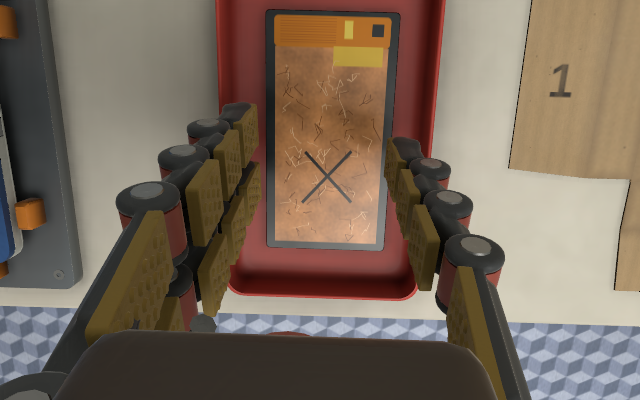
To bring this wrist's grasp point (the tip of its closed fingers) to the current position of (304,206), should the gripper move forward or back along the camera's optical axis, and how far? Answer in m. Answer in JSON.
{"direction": "forward", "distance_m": 0.057}

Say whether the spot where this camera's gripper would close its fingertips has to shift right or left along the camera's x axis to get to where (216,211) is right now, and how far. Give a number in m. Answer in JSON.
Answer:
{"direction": "left", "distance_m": 0.031}

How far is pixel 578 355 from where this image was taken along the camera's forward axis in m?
1.212

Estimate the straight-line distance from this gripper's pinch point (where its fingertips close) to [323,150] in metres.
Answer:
0.051

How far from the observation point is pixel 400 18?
0.659ft

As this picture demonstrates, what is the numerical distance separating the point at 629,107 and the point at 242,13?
19.7cm

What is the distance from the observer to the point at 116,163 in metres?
0.228

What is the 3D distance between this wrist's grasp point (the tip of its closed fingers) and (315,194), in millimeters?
55

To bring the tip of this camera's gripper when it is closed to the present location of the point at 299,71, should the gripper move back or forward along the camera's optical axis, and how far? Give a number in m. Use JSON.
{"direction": "forward", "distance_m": 0.039}

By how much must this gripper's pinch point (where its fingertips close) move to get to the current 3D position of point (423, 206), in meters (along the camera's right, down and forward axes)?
(0.031, 0.012, -0.040)

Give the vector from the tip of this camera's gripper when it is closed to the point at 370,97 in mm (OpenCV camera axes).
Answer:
(24, -40, 42)

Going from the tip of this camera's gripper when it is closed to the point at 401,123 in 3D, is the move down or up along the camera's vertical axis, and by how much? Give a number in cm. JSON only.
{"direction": "up", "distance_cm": 2.9}

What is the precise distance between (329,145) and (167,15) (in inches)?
3.98

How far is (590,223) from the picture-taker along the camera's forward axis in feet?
0.756

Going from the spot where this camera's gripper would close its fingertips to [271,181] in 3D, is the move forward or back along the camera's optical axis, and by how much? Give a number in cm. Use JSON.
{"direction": "forward", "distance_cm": 5.4}

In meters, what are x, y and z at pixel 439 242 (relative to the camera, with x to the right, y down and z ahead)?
(0.032, 0.011, 0.114)

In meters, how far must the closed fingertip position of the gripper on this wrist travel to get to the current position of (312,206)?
0.058

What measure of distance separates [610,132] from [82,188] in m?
0.278

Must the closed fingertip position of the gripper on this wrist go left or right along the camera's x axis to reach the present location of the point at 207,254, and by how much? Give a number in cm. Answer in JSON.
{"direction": "left", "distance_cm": 3.4}

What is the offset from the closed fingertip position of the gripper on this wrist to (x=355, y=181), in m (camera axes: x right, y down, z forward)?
(0.018, 0.001, 0.053)
